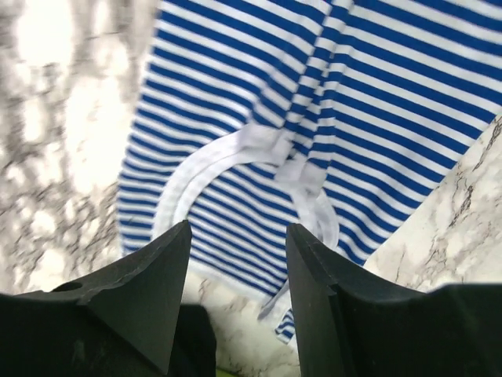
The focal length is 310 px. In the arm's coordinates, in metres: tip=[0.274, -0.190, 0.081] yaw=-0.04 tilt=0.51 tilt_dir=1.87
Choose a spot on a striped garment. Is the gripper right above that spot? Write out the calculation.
Striped garment: at (319, 114)
Where the gripper would land: (262, 181)
Offset right in the picture ≈ 0.035 m
Offset up in the picture ≈ 0.046 m
Picture right, in the arm's axes = (cos(yaw), sin(yaw)) = (cos(-0.04), sin(-0.04)) = (0.999, -0.040)
Picture up, in the arm's axes = (-sin(yaw), cos(yaw)) = (0.040, 0.999)
Move = offset right * picture right + offset up * picture up = 0.035 * (0.999, -0.040) + 0.046 * (0.040, 0.999) = (0.037, 0.045) m
New position = tip + move = (0.274, -0.190) + (0.037, 0.045) = (0.311, -0.145) m
Length of the move = sqrt(0.037^2 + 0.045^2) = 0.058 m
Lined up (within 0.02 m)? 0.058 >= 0.02, so no
